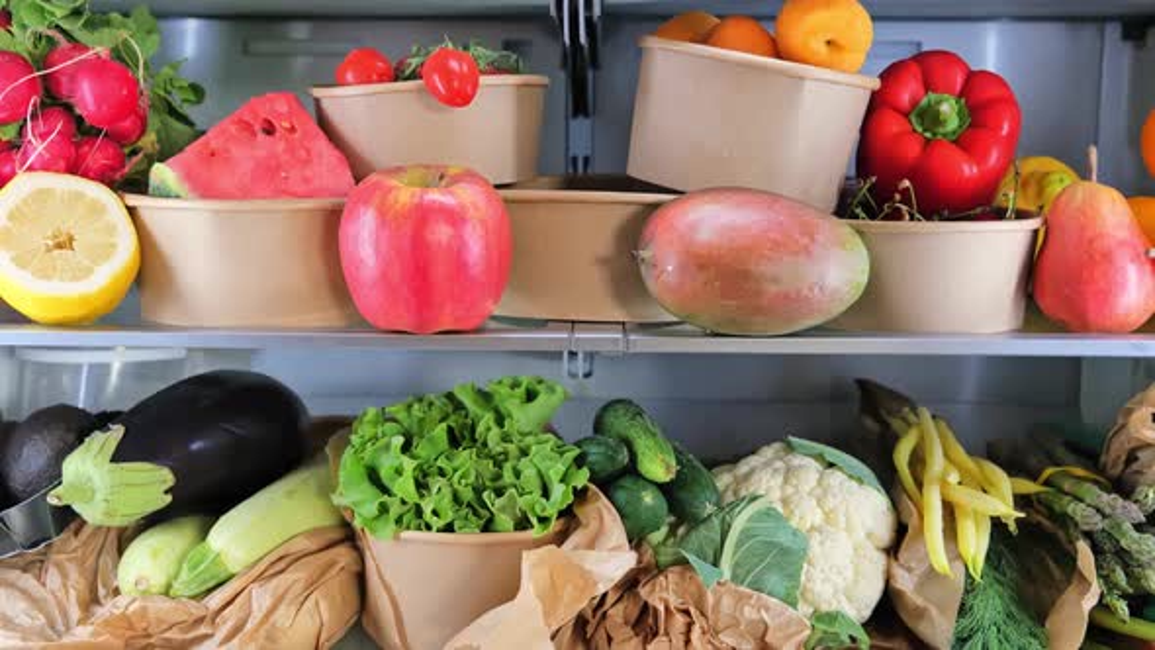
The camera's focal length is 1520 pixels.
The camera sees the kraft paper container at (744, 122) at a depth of 32.9 inches.
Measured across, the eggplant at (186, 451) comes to 3.0 inches.
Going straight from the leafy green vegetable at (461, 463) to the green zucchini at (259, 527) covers 5.0 inches.
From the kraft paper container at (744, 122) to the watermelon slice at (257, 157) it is 10.5 inches.
